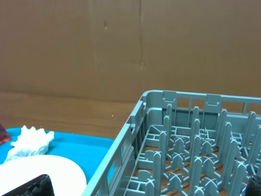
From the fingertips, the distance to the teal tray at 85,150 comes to 0.346 meters.
